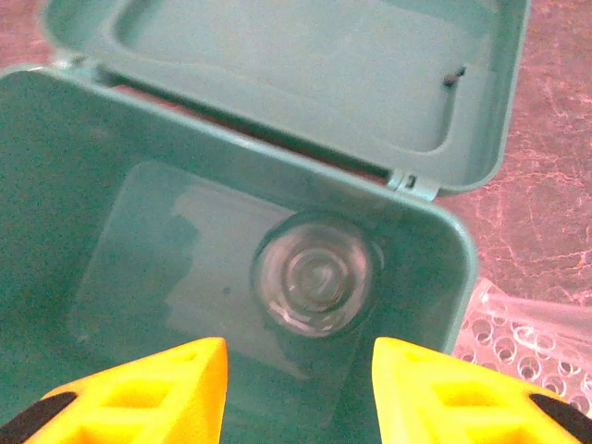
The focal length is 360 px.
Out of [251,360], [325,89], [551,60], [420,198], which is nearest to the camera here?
[420,198]

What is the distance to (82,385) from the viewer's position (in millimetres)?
66

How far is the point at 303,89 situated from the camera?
0.193 metres

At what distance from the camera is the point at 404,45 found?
0.688 ft

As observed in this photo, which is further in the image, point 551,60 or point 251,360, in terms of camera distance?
point 551,60

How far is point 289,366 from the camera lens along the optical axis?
0.254 m

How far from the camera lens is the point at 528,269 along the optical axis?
0.869ft

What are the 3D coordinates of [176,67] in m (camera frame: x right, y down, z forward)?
(-0.055, -0.067, 0.159)

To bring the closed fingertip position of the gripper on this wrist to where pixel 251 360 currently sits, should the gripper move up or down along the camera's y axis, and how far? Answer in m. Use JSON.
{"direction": "down", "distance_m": 0.064}

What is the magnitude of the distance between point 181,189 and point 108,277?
82 millimetres

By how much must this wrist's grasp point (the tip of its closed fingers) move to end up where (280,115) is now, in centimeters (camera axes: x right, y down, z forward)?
(-0.9, -8.2, 7.0)

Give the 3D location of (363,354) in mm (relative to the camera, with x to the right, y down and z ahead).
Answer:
(43, 91, 242)

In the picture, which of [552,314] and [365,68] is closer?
[365,68]

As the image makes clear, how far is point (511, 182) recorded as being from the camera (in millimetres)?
272

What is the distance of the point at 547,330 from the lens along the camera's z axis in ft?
0.843

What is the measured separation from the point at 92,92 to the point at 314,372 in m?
0.214

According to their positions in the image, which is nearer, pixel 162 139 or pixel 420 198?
pixel 420 198

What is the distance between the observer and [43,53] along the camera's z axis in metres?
0.280

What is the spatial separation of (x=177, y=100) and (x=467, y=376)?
0.468 feet

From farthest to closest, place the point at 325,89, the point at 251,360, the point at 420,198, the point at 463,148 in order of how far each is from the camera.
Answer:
the point at 251,360
the point at 325,89
the point at 463,148
the point at 420,198

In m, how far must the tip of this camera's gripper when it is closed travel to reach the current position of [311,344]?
0.171

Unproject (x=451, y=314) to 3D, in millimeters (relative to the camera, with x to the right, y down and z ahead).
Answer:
(59, 37, 140)

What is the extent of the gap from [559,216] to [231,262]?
0.247 m

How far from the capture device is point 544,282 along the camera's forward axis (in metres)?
0.264

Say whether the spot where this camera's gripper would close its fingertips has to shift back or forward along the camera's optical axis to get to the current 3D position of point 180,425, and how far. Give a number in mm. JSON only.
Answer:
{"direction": "back", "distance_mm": 33}

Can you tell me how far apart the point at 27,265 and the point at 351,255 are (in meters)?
0.189

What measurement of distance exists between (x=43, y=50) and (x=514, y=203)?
0.382 m
